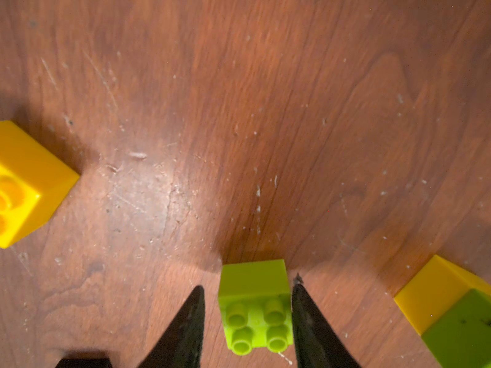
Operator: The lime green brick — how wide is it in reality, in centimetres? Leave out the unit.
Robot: 3.0
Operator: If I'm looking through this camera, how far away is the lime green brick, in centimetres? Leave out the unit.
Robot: 8.7
